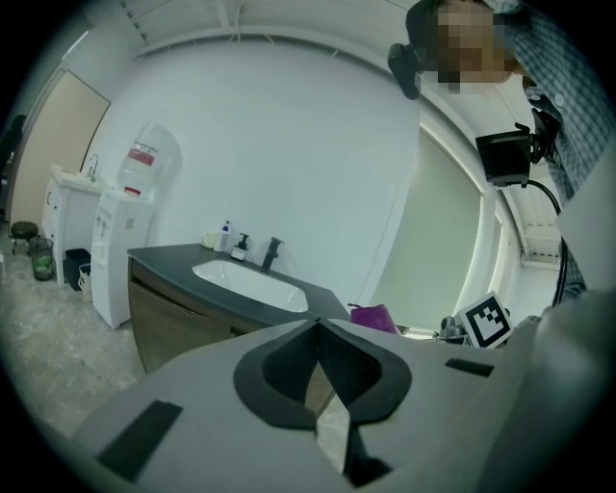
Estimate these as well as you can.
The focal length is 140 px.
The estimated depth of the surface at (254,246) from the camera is 0.786 m.
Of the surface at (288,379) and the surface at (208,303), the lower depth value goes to the surface at (288,379).
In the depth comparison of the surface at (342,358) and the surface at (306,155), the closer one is the surface at (342,358).
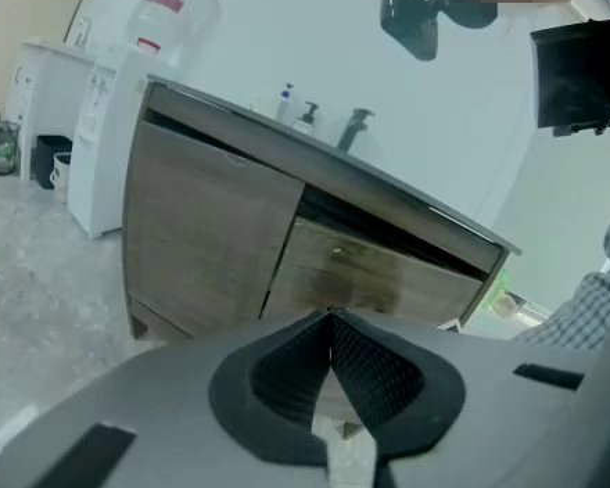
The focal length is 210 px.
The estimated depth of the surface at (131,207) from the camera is 0.402 m.
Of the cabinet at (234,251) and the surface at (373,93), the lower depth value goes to the cabinet at (234,251).
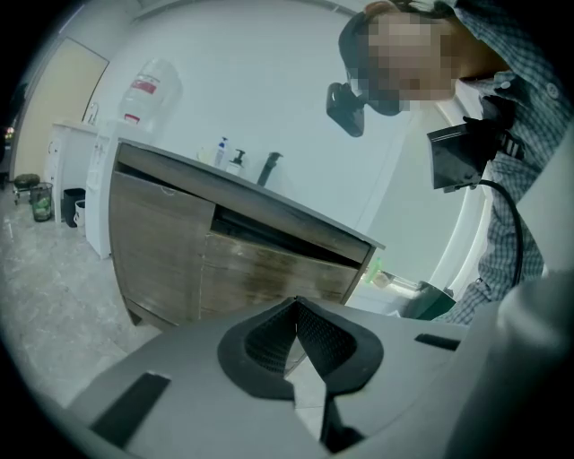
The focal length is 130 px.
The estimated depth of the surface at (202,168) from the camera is 0.231 m.
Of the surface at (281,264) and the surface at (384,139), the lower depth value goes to the surface at (281,264).
